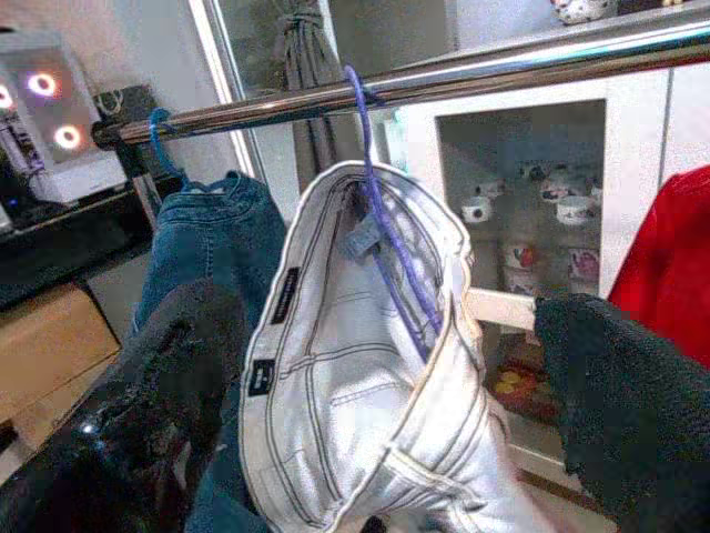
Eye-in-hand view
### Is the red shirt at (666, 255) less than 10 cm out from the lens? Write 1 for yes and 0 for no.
0

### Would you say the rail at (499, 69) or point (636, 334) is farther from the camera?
The rail at (499, 69).

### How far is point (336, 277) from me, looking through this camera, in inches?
16.1 in.

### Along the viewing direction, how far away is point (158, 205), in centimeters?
47.2 cm.

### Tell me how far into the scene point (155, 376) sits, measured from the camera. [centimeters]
6.8 cm.

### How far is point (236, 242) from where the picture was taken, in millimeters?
452 mm.

